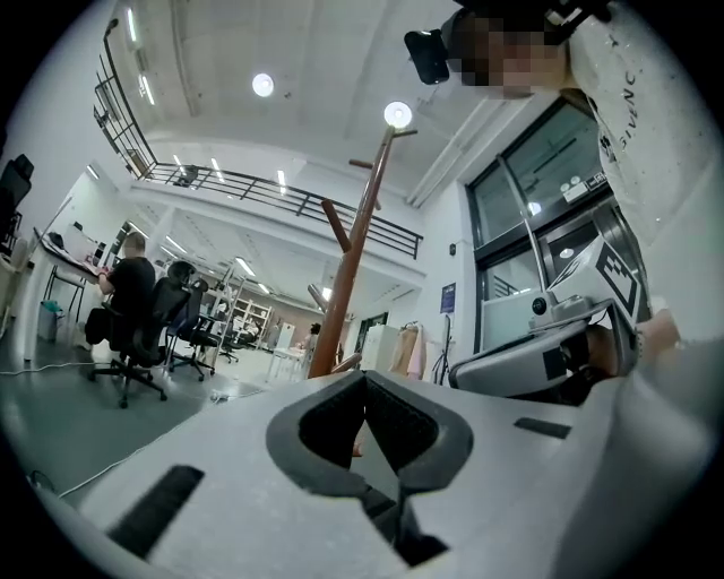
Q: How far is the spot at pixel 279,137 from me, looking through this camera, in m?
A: 3.281
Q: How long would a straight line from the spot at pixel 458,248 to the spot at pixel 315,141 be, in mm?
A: 4114
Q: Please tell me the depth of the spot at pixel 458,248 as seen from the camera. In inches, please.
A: 99.5
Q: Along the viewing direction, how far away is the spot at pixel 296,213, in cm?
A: 318.8
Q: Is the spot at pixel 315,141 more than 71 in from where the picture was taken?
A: yes
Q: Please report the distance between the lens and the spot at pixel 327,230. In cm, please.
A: 297.3
